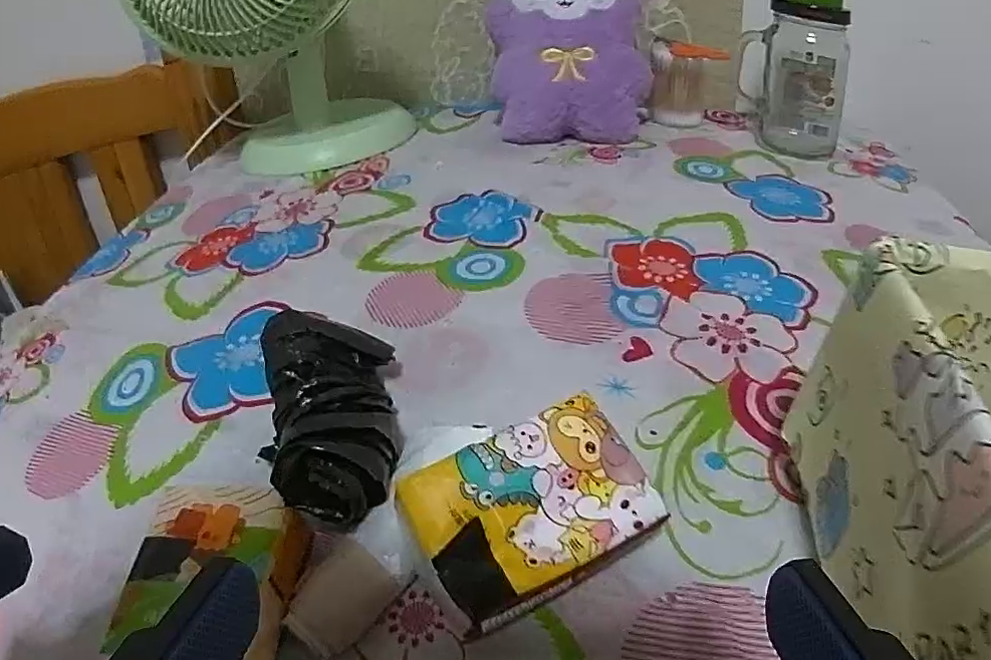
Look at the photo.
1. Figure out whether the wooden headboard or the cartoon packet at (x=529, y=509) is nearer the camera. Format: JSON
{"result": "cartoon packet"}
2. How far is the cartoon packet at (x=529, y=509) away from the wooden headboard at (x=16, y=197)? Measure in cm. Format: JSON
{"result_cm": 93.3}
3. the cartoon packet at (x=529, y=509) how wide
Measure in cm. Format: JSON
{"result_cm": 5.1}
